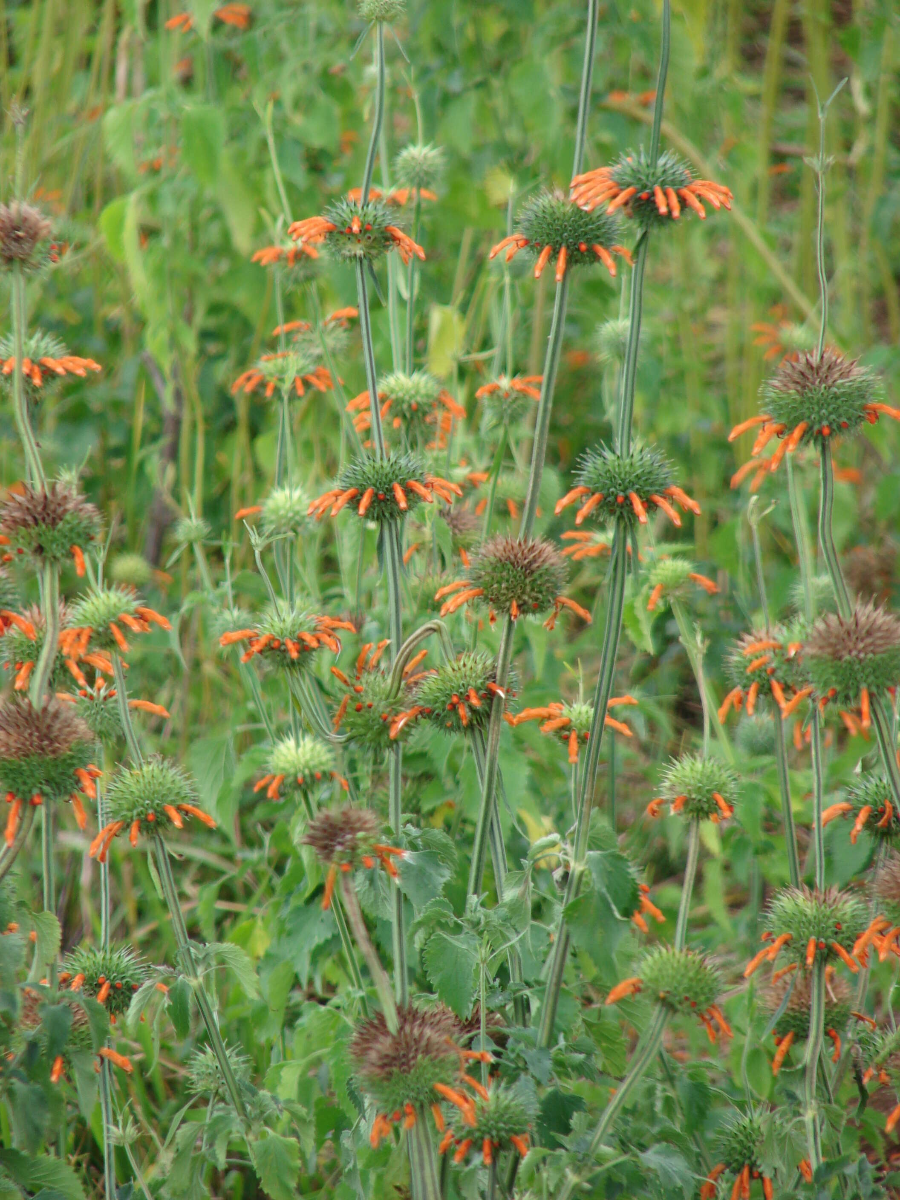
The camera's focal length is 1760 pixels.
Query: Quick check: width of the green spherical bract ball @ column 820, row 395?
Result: 5.6 cm
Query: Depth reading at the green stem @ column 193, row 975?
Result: 87.3 cm
